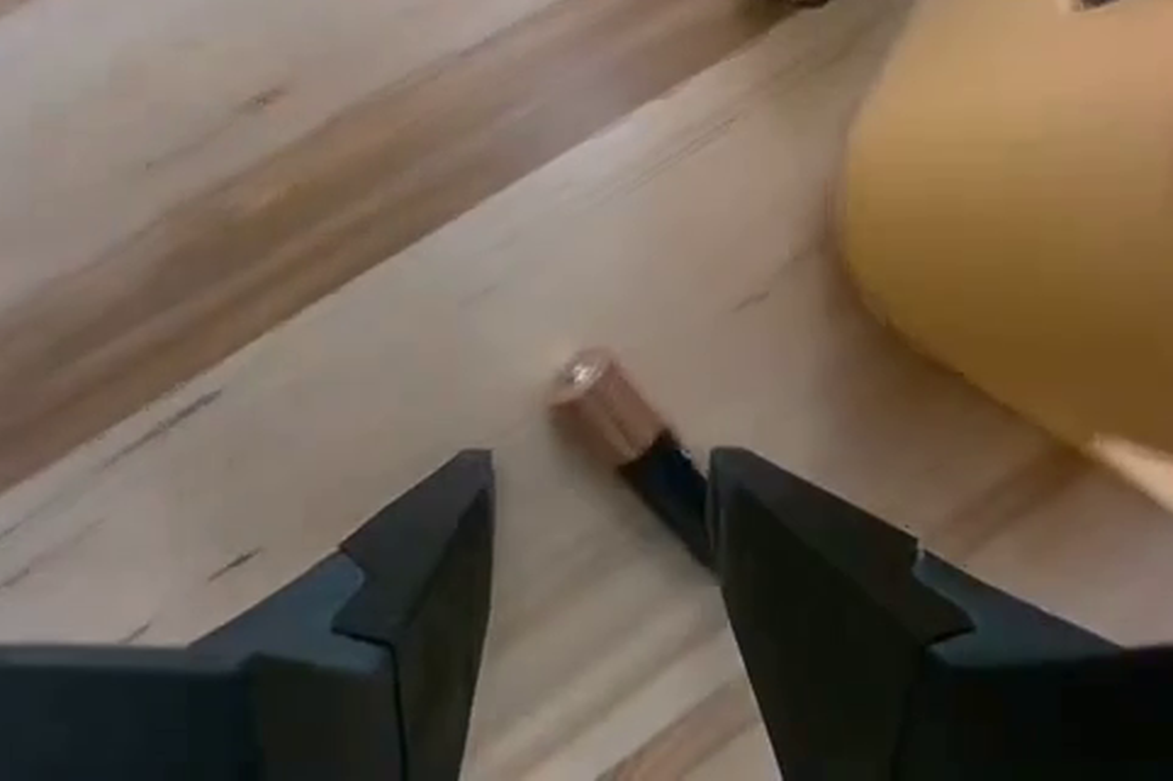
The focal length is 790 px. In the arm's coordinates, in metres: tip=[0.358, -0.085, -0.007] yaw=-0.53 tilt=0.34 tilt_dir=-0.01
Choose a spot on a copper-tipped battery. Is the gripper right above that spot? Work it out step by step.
Copper-tipped battery: at (626, 441)
Going straight down, the gripper lands at: (613, 486)
Gap right in the image ≈ 0.002 m
Gap up in the image ≈ 0.007 m
Image right, in the arm's axes = (cos(yaw), sin(yaw)) = (cos(-0.53), sin(-0.53)) = (0.863, -0.506)
Image up, in the arm's axes = (-sin(yaw), cos(yaw)) = (0.506, 0.863)
Move = gap right × image right + gap up × image up = 0.002 × (0.863, -0.506) + 0.007 × (0.506, 0.863) = (0.005, 0.005) m
Target = tip + move = (0.358, -0.085) + (0.005, 0.005) = (0.363, -0.080) m
Length of the move = √(0.005² + 0.005²) = 0.007 m
Lined up (within 0.02 m)? 0.007 < 0.02, so yes
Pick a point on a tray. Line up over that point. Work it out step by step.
Tray: at (1072, 176)
Going straight down, the gripper lands at: (613, 486)
Gap right in the image ≈ 0.028 m
Gap up in the image ≈ 0.041 m
Image right, in the arm's axes = (cos(yaw), sin(yaw)) = (cos(-0.53), sin(-0.53)) = (0.863, -0.506)
Image up, in the arm's axes = (-sin(yaw), cos(yaw)) = (0.506, 0.863)
Move = gap right × image right + gap up × image up = 0.028 × (0.863, -0.506) + 0.041 × (0.506, 0.863) = (0.045, 0.021) m
Target = tip + move = (0.358, -0.085) + (0.045, 0.021) = (0.403, -0.064) m
Length of the move = √(0.045² + 0.021²) = 0.050 m
Lined up before the move (within 0.02 m)? 0.050 ≥ 0.02, so no
